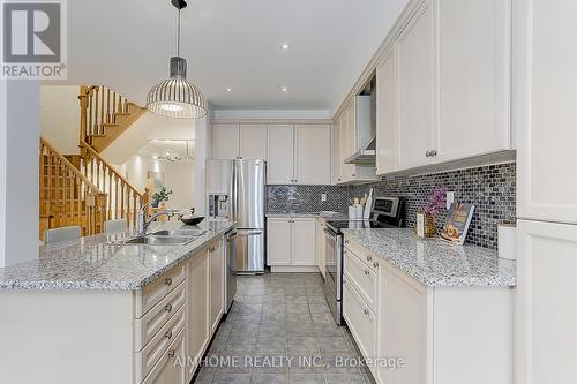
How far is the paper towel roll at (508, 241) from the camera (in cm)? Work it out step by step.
Edge pixels: (507, 223), (507, 259)
Real size ≈ 16.2 cm
Size in pixels = 259 - 223 = 36 px
Focal length ≈ 320 px
Depth = focal length · real size / size in pixels = 320 · 16.2 / 36 = 144.0 cm
